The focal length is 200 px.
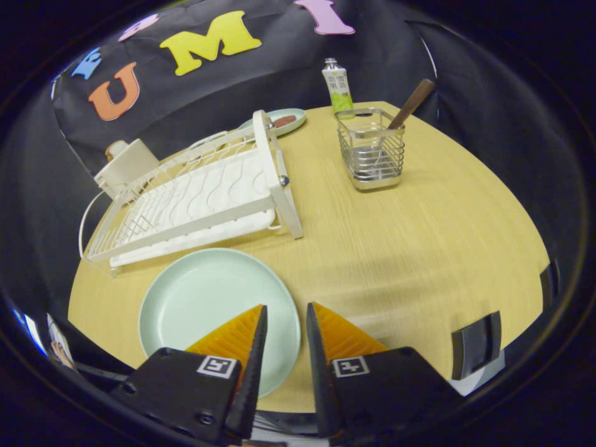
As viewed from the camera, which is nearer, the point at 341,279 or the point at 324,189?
the point at 341,279

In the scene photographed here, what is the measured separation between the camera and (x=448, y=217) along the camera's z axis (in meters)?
0.221

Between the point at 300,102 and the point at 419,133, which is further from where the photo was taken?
the point at 300,102

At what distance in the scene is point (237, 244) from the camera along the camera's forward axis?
25.6 cm

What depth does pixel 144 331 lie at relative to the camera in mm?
163

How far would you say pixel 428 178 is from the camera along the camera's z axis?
0.276m

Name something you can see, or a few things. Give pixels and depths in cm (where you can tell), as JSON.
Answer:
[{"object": "light wooden table", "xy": [415, 248], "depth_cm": 20.3}, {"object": "square silver wire basket", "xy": [370, 149]}, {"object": "round pale green plate", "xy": [203, 304], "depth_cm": 20.3}, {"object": "white wire dish rack", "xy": [197, 198]}, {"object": "brown-handled spoon", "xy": [411, 104]}]

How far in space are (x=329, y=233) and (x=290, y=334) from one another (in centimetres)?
14.2

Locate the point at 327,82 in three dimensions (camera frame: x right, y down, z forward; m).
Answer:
(0.077, -0.400, 0.365)

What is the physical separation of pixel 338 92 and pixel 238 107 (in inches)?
15.35

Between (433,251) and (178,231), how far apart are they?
304mm

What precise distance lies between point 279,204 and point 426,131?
1.527ft

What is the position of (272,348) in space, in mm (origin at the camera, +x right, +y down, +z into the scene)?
(-23, 135, 152)

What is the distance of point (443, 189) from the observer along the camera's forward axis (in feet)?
0.834

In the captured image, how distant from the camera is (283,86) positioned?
0.538m

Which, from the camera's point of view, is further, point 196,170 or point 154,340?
point 196,170

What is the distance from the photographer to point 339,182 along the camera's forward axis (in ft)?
1.025

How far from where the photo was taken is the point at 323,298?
0.597 feet
